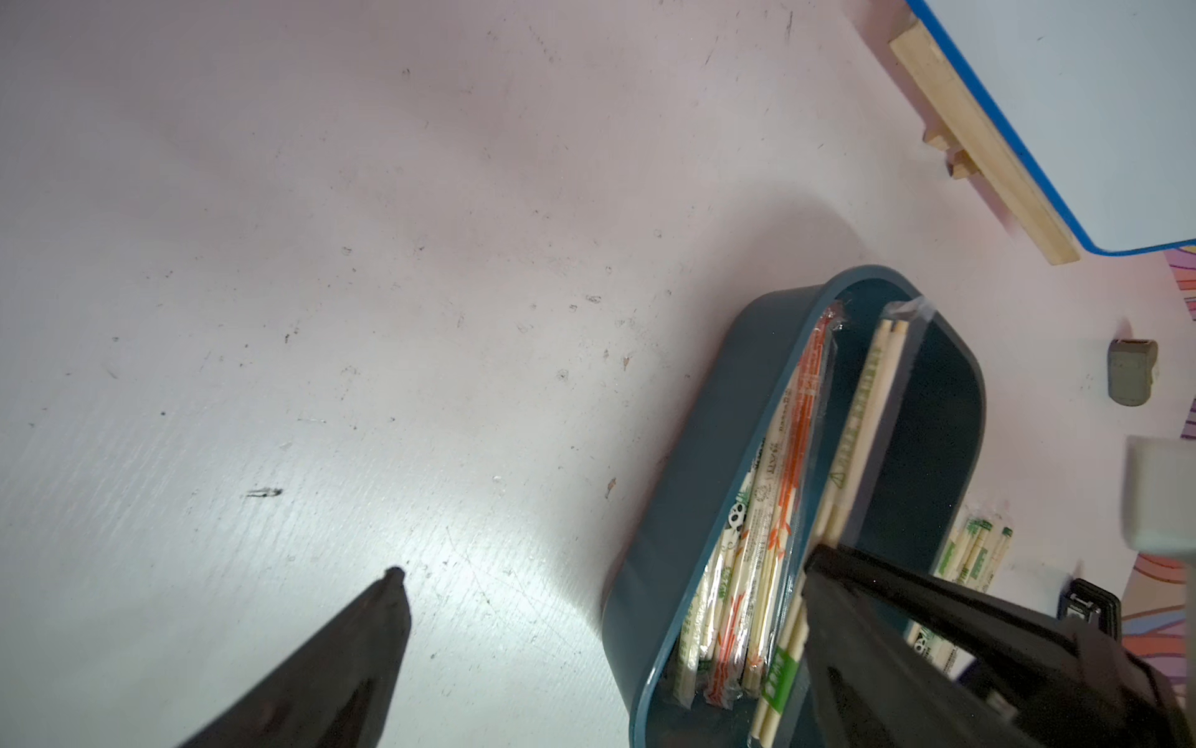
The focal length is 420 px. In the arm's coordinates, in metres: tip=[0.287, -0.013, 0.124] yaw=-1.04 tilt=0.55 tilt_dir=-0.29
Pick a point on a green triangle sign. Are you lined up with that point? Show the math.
Green triangle sign: pixel (836, 479)
Spot straight below the gripper: (503, 459)
Gap right in the picture ≈ 0.140 m
Gap up in the picture ≈ -0.008 m
Picture right, in the arm's axes = (cos(yaw), sin(yaw)) = (cos(-1.04), sin(-1.04)) = (0.506, -0.862)
Picture up, in the arm's axes = (-sin(yaw), cos(yaw)) = (0.862, 0.506)
Move = gap right × picture right + gap up × picture up = 0.140 × (0.506, -0.862) + (-0.008) × (0.862, 0.506) = (0.064, -0.125) m
Target = tip + move = (0.287, -0.013) + (0.064, -0.125) = (0.351, -0.138) m
Length of the move = √(0.064² + (-0.125)²) = 0.140 m
Lined up (within 0.02 m)? 0.140 ≥ 0.02, so no
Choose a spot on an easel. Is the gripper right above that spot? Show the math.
Easel: pixel (977, 142)
Spot straight below the gripper: (503, 459)
Gap right in the picture ≈ 0.274 m
Gap up in the picture ≈ 0.159 m
Picture right, in the arm's axes = (cos(yaw), sin(yaw)) = (cos(-1.04), sin(-1.04)) = (0.506, -0.862)
Picture up, in the arm's axes = (-sin(yaw), cos(yaw)) = (0.862, 0.506)
Move = gap right × picture right + gap up × picture up = 0.274 × (0.506, -0.862) + 0.159 × (0.862, 0.506) = (0.276, -0.156) m
Target = tip + move = (0.287, -0.013) + (0.276, -0.156) = (0.563, -0.169) m
Length of the move = √(0.276² + (-0.156)²) = 0.317 m
Lined up (within 0.02 m)? 0.317 ≥ 0.02, so no
